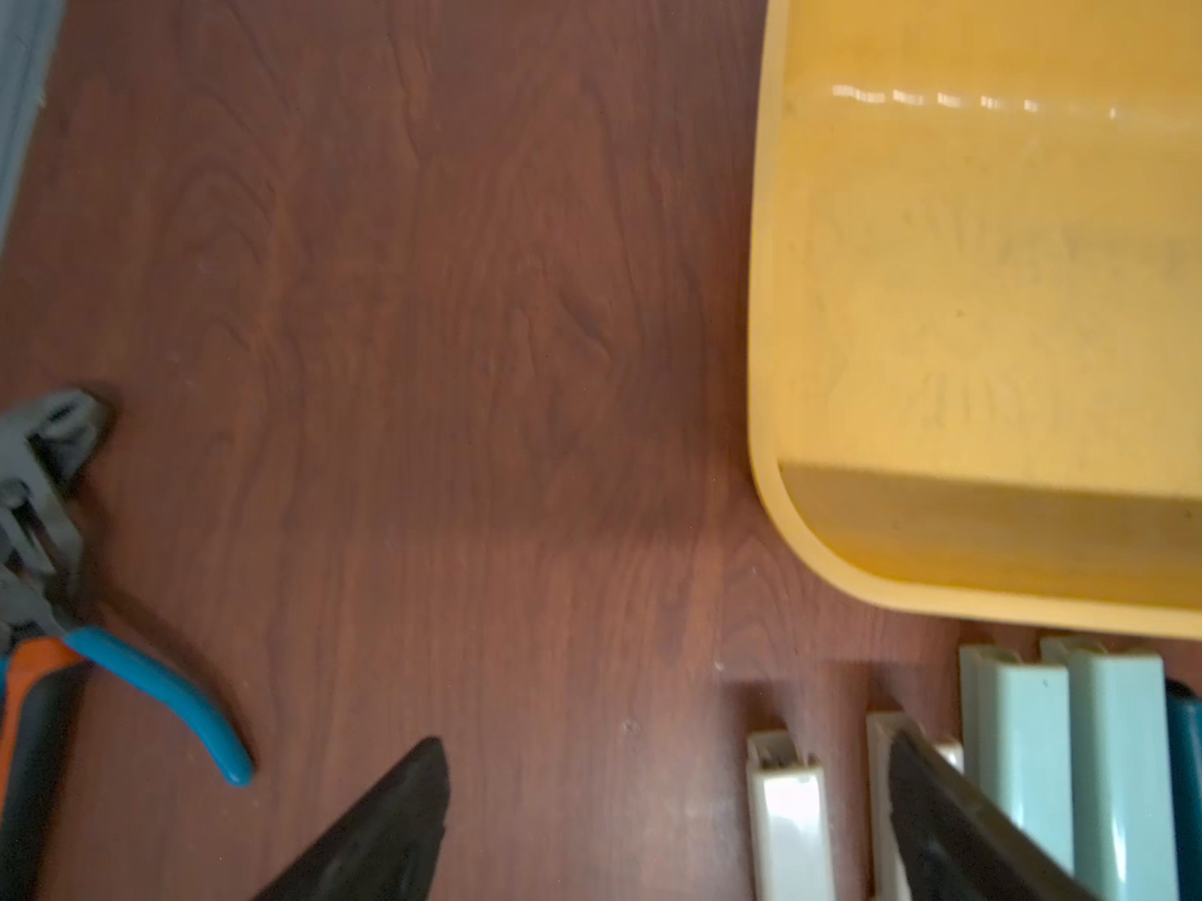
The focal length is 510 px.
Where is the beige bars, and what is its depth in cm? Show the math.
Location: (787, 789)
Edges: (750, 819), (827, 814)
Apparent size = √((827 - 750)² + (819 - 814)²) = 77 px
Actual size ≈ 2.7 cm
Depth = focal length × actual size / apparent size = 510 × 2.7 / 77 = 17.9 cm
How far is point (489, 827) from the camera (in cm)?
20.9
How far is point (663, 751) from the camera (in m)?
0.215
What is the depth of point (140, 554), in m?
0.218
